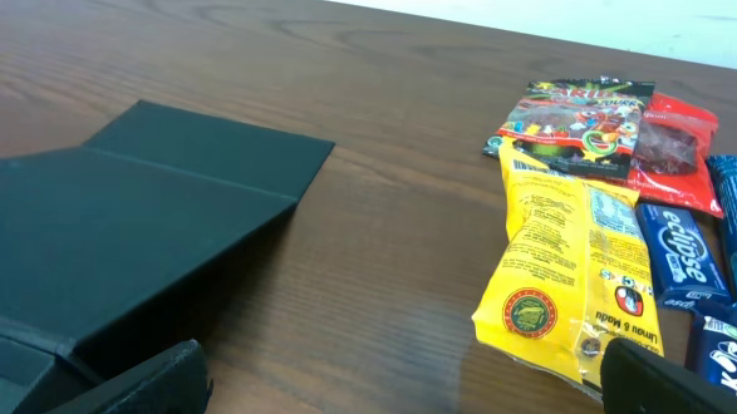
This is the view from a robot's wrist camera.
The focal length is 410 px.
> Quick one: fingertip distance to the blue Eclipse pack seen at <687, 279>?
1) 12 cm
2) 49 cm
3) 6 cm
4) 24 cm
4)
> What is the projected distance from the fingertips to the candy bag seen at <568, 297> along the approach direction?
1) 11 cm
2) 6 cm
1)
> Relative to where the hand is now, is the candy bag seen at <568, 297> left or right?
1) left
2) right
2)
